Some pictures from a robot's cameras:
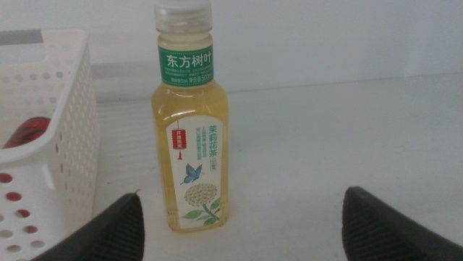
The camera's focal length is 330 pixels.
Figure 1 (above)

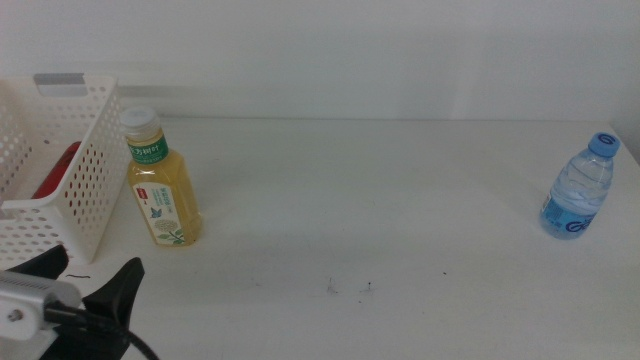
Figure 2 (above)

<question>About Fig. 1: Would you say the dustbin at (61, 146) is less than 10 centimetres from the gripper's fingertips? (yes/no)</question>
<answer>No</answer>
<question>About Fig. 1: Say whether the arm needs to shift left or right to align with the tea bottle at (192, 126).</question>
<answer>The tea bottle at (192, 126)? left.</answer>
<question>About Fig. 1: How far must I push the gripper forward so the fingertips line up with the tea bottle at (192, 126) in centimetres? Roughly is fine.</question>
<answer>The tea bottle at (192, 126): 13 centimetres.</answer>
